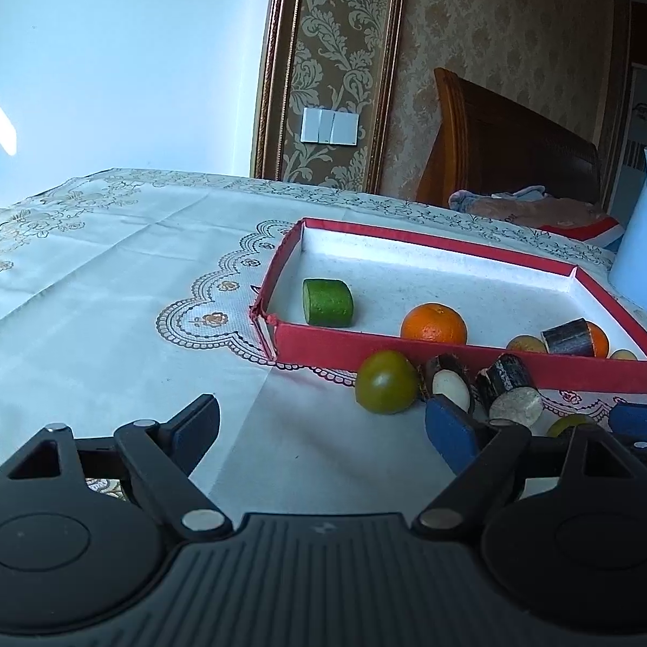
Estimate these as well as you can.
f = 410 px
1. Not the length, the width: how wide is the green tomato (cm)? Say it as you would aloud.
three centimetres
2. How far off is the wooden headboard at (507, 144) from the green tomato at (387, 382) (cm)? Say it as you would aloud.
one hundred fifty-four centimetres
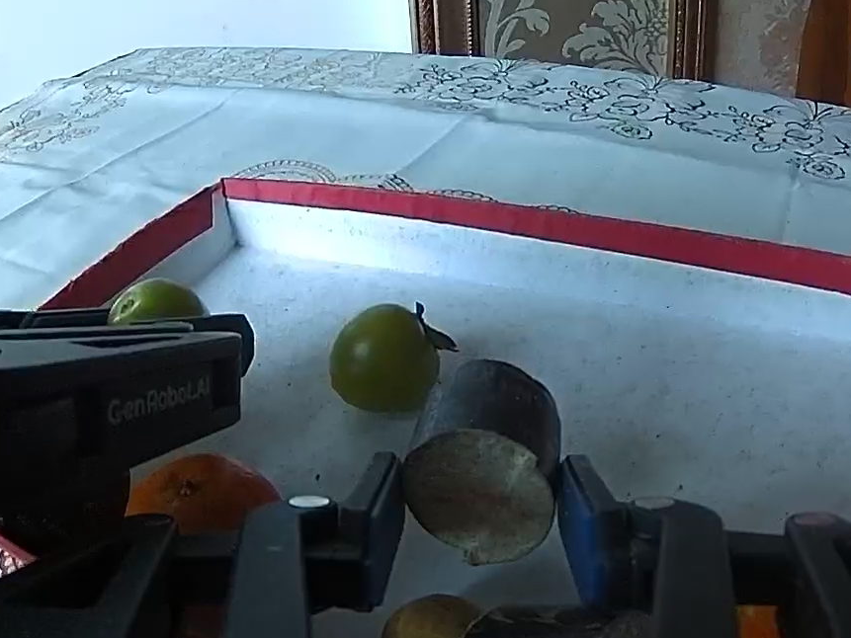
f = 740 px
3. Not the length, the width: how wide is the dark sugarcane chunk (cm)? Say it as you would aloud.
three centimetres
4. How far off is the loose green tomato at (383, 358) from the dark sugarcane chunk at (487, 473) (cm)? Say it as you would aloud.
ten centimetres
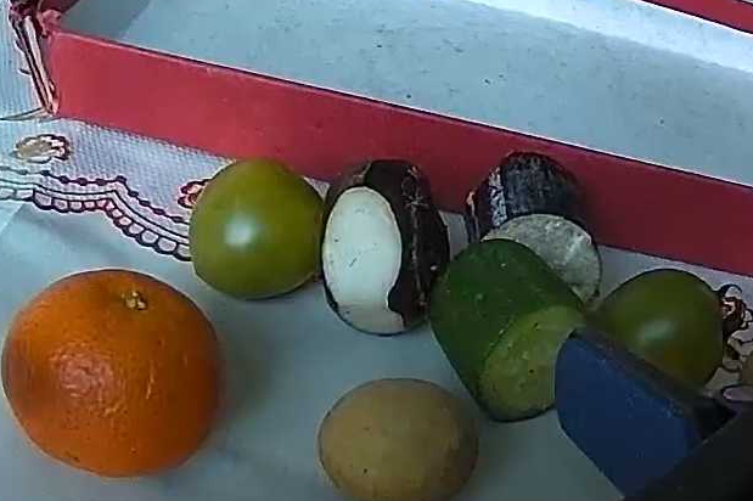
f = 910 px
5. Not the length, the width: how wide is the orange (cm)? Say it as you would aloud.
four centimetres
6. How far off is the cucumber chunk at (499, 327) from the orange at (110, 366) (cm)? Say it as you would aloud.
nine centimetres
